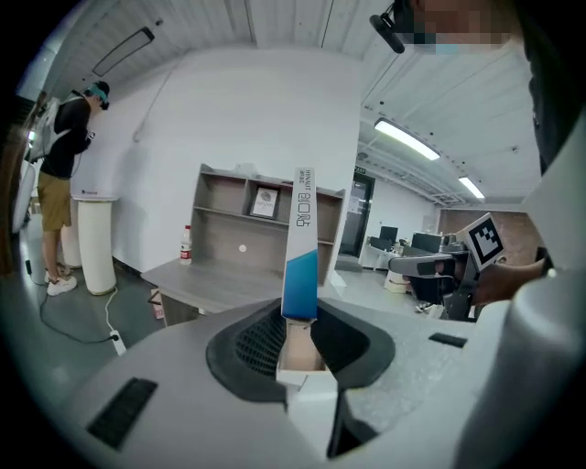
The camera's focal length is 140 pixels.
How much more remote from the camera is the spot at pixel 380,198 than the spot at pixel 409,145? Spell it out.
Two hundred four centimetres
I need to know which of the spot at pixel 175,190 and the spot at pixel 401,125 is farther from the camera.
The spot at pixel 401,125
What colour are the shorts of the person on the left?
The shorts are tan.
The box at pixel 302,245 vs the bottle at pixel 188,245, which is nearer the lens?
The box
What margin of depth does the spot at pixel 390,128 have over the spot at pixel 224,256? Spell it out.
Thirty-eight centimetres
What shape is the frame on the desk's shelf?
rectangular
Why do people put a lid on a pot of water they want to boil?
The lid traps heat, so the water boils faster.
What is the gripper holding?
a tall, narrow box
